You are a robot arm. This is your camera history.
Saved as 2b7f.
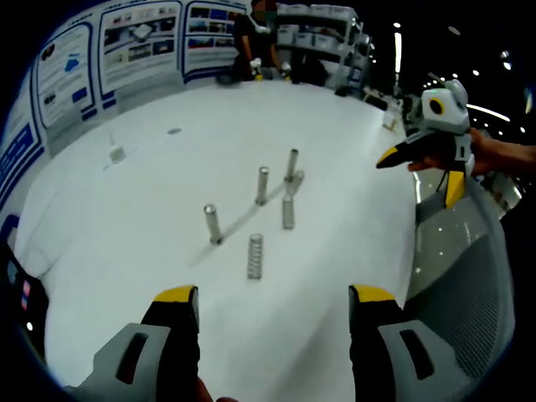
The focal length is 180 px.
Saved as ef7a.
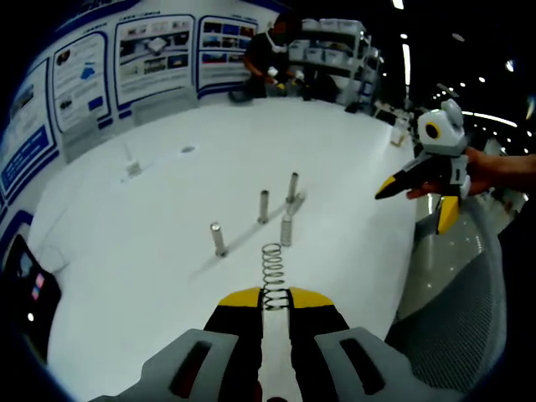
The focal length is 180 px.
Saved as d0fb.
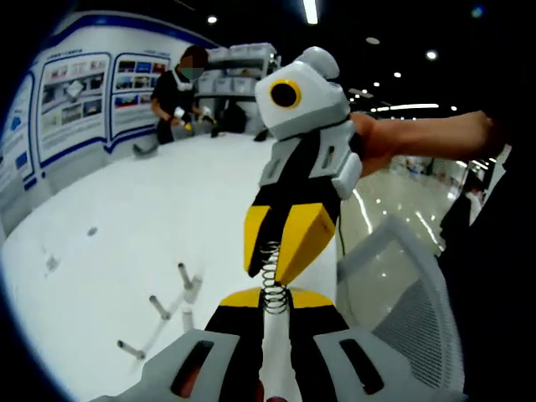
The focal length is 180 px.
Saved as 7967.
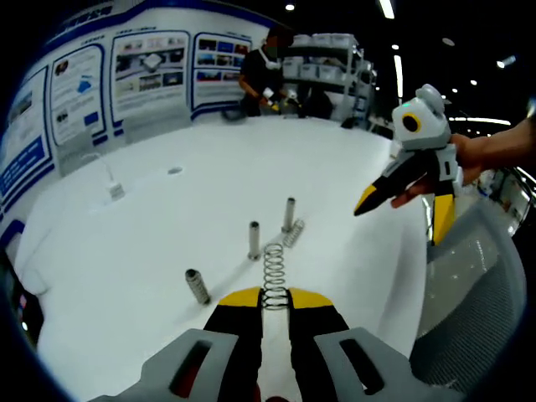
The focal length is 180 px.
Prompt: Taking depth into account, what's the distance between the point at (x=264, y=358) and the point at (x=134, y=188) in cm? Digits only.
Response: 43.9

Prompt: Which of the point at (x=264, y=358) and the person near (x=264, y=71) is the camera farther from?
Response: person near (x=264, y=71)

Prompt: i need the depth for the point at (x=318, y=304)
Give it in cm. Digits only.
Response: 8.0

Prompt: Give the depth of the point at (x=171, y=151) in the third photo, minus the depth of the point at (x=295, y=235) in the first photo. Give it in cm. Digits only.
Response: 74.4

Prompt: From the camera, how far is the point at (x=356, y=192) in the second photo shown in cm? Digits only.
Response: 36.2

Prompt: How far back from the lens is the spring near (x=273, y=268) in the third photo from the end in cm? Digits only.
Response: 21.8

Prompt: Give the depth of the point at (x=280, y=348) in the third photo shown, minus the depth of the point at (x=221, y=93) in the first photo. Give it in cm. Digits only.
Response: -54.0

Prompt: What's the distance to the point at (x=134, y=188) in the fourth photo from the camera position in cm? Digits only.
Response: 34.4

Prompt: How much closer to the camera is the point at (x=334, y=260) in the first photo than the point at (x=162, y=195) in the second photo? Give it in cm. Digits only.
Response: 10.7

